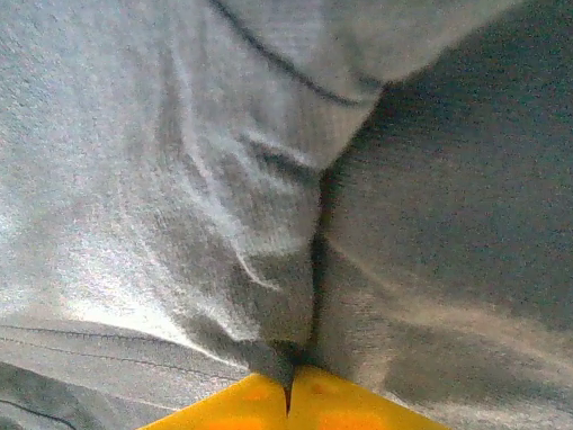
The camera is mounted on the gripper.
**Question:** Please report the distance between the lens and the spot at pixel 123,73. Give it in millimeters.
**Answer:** About 71 mm from the camera.

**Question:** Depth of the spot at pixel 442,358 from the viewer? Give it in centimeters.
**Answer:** About 7.6 cm.

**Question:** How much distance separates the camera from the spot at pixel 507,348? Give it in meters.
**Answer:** Maybe 0.071 m.

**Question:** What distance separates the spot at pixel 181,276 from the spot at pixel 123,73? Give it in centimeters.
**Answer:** About 3.8 cm.

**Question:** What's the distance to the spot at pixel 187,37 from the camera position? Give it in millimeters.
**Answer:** Its depth is about 61 mm.

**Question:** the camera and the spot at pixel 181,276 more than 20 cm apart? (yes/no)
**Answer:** No

